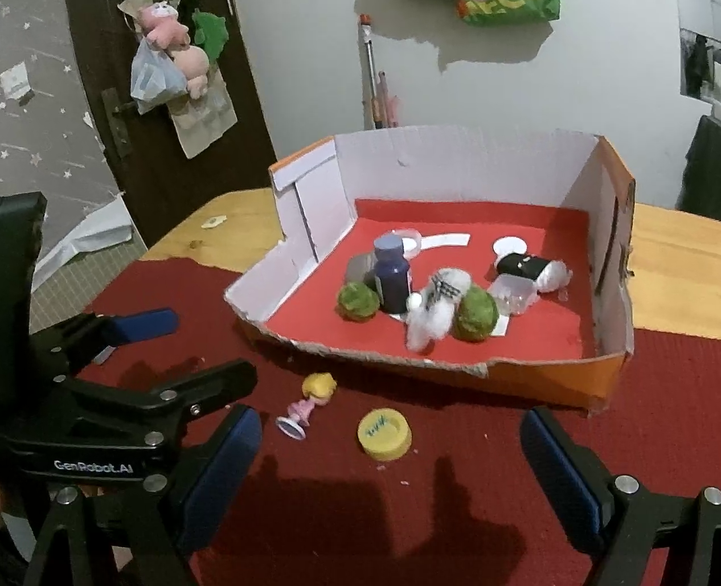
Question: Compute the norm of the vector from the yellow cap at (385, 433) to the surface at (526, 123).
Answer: 125.5 cm.

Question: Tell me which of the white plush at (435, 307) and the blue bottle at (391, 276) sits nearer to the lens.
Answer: The white plush.

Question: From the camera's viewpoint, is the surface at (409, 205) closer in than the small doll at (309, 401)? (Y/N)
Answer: N.

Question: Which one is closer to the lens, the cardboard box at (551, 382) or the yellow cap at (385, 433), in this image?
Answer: The cardboard box.

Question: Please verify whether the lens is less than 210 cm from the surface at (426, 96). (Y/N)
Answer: Y.

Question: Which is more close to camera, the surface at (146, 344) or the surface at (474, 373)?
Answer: The surface at (474, 373).

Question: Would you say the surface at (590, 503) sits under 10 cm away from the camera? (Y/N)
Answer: Y.

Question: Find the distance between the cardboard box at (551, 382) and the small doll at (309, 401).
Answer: 14.7 cm.

